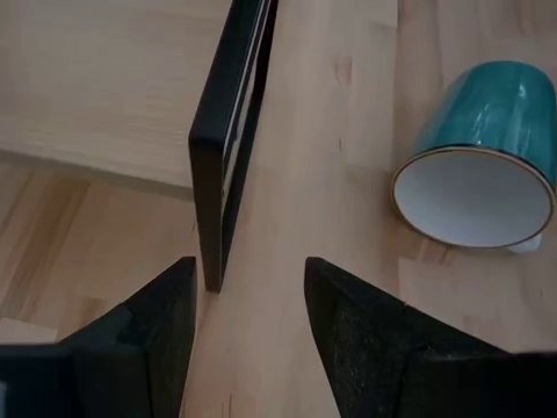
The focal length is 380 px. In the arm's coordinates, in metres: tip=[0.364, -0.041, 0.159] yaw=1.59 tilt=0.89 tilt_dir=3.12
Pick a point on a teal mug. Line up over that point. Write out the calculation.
Teal mug: at (474, 181)
Going straight down, the gripper lands at: (227, 368)
Error right in the image ~ 0.159 m
Error up in the image ~ 0.103 m
Image right, in the arm's axes = (cos(yaw), sin(yaw)) = (cos(1.59), sin(1.59)) = (-0.019, 1.000)
Image up, in the arm's axes = (-sin(yaw), cos(yaw)) = (-1.000, -0.019)
Move = error right * image right + error up * image up = 0.159 * (-0.019, 1.000) + 0.103 * (-1.000, -0.019) = (-0.106, 0.157) m
Target = tip + move = (0.364, -0.041) + (-0.106, 0.157) = (0.258, 0.116) m
Length of the move = sqrt((-0.106)**2 + 0.157**2) = 0.189 m
Lined up to begin with (within 0.02 m)? 0.189 >= 0.02, so no
